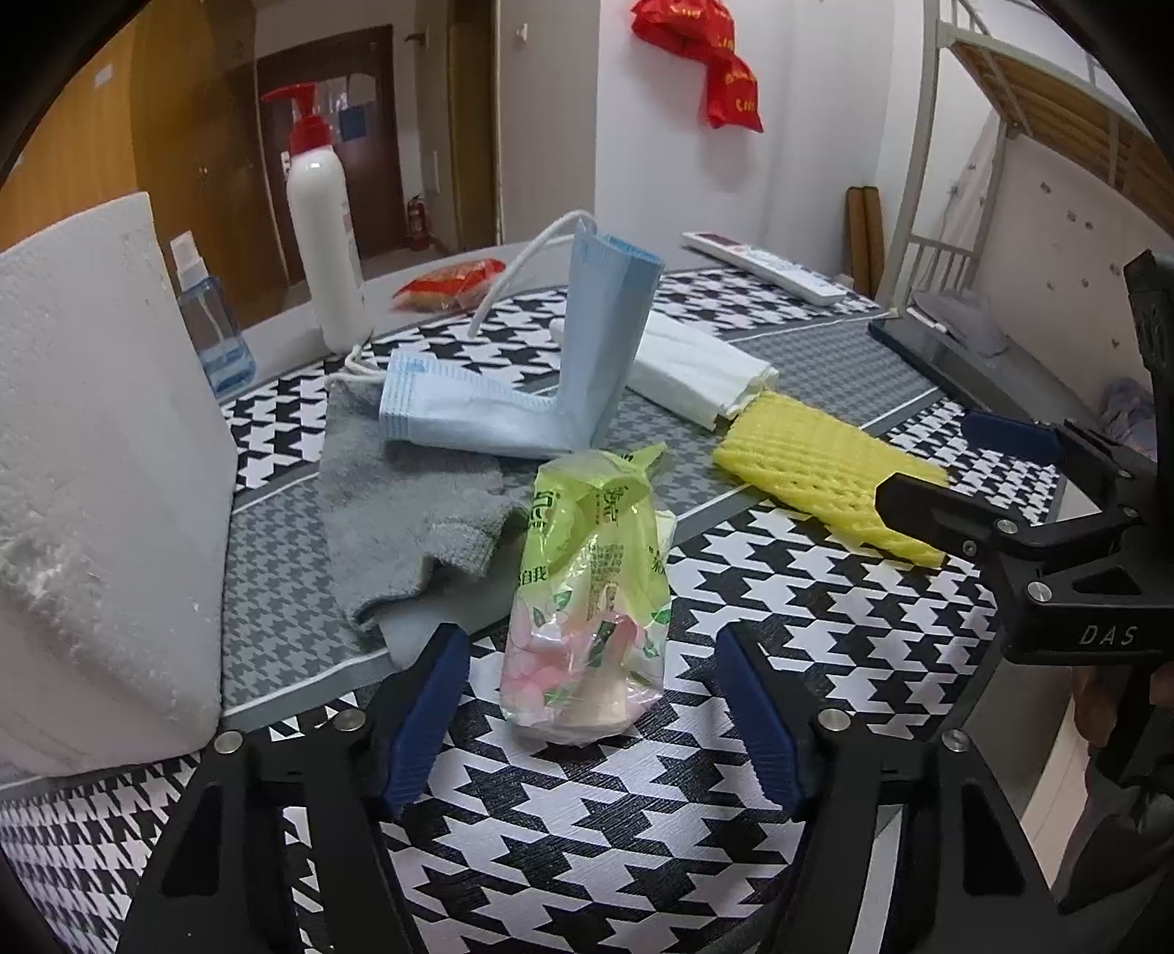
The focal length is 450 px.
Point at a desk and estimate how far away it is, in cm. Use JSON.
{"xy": [661, 830], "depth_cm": 9.9}
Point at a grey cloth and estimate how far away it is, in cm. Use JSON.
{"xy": [396, 514], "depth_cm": 16.7}
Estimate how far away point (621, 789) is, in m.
0.11
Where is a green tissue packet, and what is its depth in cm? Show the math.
Location: (588, 588)
Edge pixels: (518, 584), (670, 601)
Size in pixels = sqrt((670 - 518)^2 + (601 - 584)^2) = 153 px
Real size ≈ 4.0 cm
Depth = focal length * real size / size in pixels = 450 * 4.0 / 153 = 11.8 cm
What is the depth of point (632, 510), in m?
0.12
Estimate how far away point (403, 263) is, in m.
2.72
